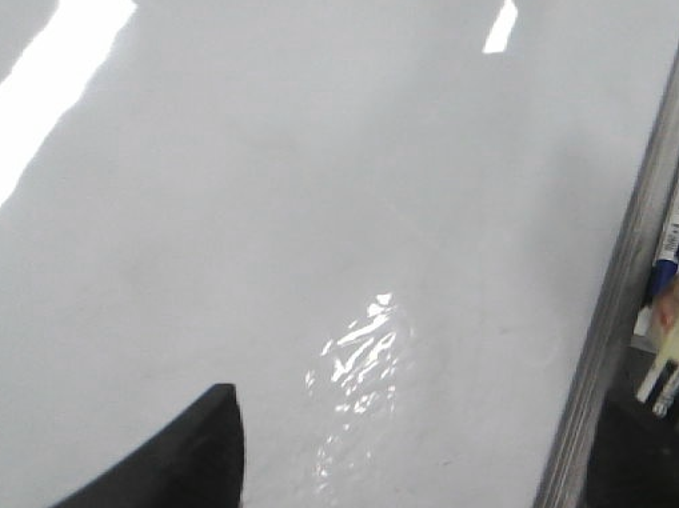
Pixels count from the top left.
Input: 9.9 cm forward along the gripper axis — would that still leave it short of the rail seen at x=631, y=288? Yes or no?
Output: Yes
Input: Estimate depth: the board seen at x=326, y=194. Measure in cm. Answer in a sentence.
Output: The board seen at x=326, y=194 has a depth from the camera of 26.3 cm.
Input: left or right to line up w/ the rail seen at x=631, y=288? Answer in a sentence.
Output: The lateral correction needed for the rail seen at x=631, y=288 is to the right.
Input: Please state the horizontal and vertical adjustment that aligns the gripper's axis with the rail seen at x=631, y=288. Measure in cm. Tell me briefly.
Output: Shift 10.1 cm to the right and 5.3 cm down.
